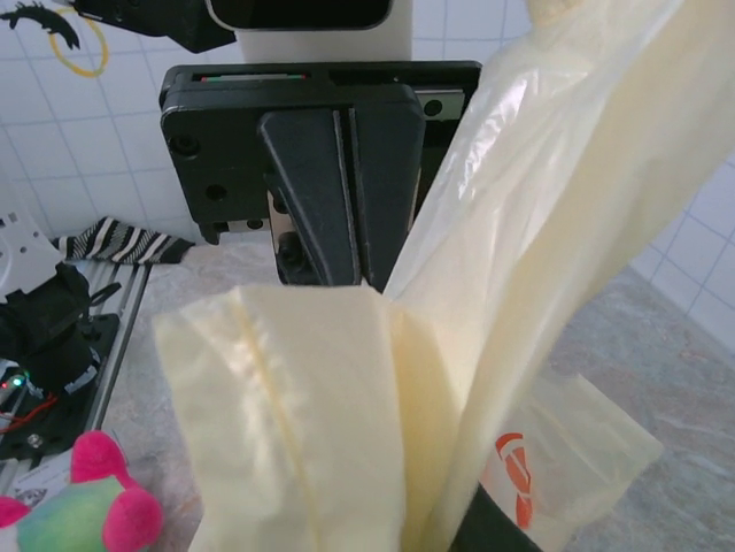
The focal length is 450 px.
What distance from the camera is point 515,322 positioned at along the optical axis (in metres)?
0.076

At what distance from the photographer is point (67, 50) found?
582 millimetres

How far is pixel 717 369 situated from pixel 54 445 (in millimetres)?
721

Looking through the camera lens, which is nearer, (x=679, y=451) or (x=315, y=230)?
(x=315, y=230)

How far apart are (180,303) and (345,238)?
57.0cm

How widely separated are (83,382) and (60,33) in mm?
443

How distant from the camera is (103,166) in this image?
67.6 centimetres

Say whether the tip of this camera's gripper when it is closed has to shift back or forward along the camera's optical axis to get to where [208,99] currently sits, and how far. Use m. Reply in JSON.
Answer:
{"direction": "forward", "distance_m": 0.025}

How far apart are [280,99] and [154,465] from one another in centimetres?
41.8

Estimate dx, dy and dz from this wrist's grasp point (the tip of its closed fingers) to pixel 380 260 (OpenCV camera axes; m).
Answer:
(0.000, -0.039, 0.014)

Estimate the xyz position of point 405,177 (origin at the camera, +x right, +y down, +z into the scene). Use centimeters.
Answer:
(0.9, -2.6, 11.7)

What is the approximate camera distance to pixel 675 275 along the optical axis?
63.6 centimetres

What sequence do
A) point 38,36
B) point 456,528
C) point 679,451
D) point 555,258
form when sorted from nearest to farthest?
point 456,528
point 555,258
point 679,451
point 38,36

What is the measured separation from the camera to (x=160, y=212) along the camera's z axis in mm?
739

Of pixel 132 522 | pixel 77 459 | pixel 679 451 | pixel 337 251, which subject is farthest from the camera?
pixel 679 451

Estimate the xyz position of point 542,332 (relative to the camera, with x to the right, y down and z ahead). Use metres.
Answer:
(0.029, 0.009, 0.075)

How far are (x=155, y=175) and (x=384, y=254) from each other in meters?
0.702

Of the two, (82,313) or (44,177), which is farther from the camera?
(44,177)

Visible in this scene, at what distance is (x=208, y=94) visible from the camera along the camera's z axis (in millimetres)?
122

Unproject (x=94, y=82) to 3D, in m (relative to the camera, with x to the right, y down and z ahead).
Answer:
(-0.380, -0.266, 0.609)

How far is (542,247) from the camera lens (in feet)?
0.258

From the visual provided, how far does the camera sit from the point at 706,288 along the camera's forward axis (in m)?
0.590

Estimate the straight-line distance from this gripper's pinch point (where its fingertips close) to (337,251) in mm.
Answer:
44

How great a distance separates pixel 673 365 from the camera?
52.7 centimetres

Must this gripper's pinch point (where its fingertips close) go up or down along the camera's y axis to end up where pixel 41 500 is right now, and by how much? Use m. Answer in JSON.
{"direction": "down", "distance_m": 0.163}

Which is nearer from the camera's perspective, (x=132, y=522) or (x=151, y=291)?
(x=132, y=522)

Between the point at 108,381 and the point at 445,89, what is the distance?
0.514m
